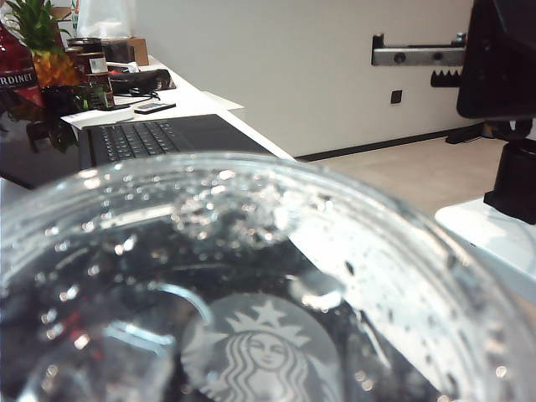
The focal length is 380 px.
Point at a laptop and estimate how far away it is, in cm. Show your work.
Position in the image: (132, 140)
Endpoints: (80, 147), (243, 133)
Apparent size = √((243 − 80)² + (147 − 133)²) = 164 px
Real size ≈ 22.1 cm
Distance from the camera = focal length × real size ÷ apparent size = 380 × 22.1 ÷ 164 = 51.2 cm
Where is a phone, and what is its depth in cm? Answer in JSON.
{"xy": [155, 106], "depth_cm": 75.1}
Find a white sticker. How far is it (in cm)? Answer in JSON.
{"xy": [97, 64], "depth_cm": 70.8}
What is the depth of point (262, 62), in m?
2.037
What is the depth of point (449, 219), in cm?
36.1
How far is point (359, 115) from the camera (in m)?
2.492
